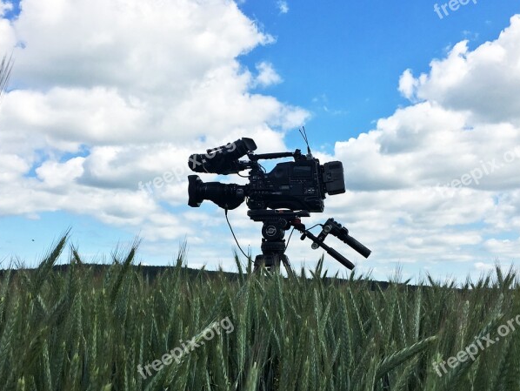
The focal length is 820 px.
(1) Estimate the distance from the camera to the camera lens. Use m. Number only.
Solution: 3.13
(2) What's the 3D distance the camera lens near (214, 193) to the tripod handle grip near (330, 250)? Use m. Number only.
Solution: 0.48
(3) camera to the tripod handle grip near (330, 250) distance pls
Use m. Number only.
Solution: 3.05
